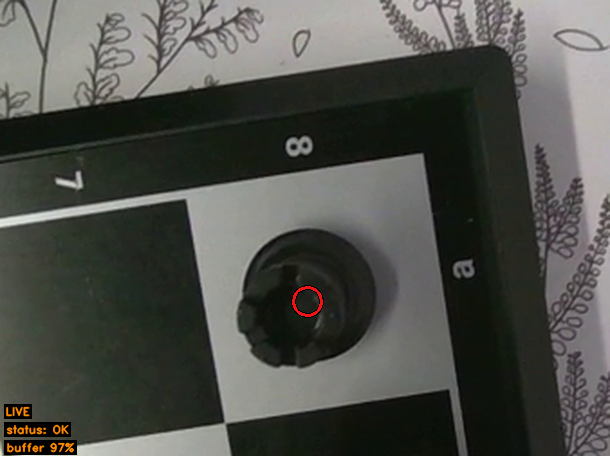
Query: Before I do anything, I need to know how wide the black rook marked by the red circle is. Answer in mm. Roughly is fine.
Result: 18 millimetres.
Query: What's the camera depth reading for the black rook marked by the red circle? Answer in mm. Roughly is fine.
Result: 98 millimetres.
